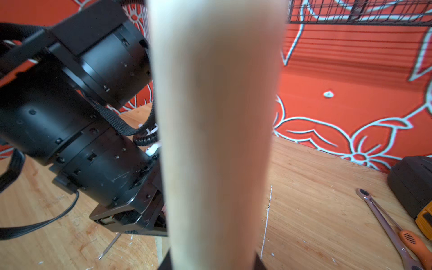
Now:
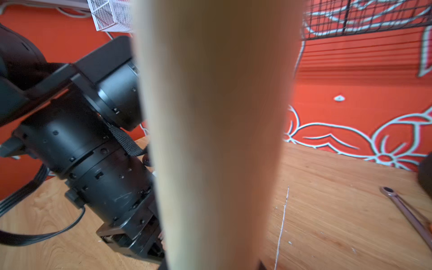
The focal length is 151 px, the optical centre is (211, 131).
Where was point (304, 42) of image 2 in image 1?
[302, 25]
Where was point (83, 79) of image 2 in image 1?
moved
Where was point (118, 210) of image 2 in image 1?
moved
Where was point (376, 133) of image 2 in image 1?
[357, 133]
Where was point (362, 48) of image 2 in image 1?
[361, 42]
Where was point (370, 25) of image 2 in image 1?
[377, 17]
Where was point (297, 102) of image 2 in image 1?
[285, 94]
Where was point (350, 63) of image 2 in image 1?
[347, 58]
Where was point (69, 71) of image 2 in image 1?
moved
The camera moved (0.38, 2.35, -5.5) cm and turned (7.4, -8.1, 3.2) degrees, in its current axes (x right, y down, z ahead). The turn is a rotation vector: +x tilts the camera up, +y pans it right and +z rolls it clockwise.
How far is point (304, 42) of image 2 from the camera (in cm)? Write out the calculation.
In image 1: (302, 25)
Lens distortion: small, but non-square pixels can throw off triangulation
Depth ≈ 40.6 cm
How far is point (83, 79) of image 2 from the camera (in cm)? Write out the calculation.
In image 1: it moved, so can't triangulate
Depth ≈ 12.7 cm
